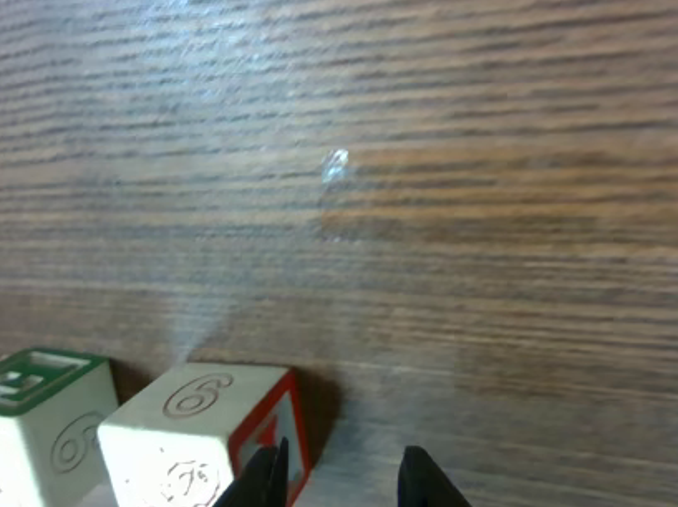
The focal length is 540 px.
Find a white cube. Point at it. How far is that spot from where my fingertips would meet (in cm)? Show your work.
Where the fingertips would meet: pixel (341, 470), depth ≈ 9.5 cm
White cube: pixel (184, 434), depth ≈ 9.8 cm
Ahead = object depth - fingertip depth = 9.8 - 9.5 = 0.3 cm
Right of the fingertips ≈ -2.9 cm
Down from the fingertips ≈ -0.5 cm
Total distance = √(ahead² + right² + down²) = √(0.3² + (-2.9)² + (-0.5)²) = 3.0 cm
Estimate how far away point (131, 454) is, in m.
0.102
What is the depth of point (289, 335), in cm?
11.9
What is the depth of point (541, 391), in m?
0.103
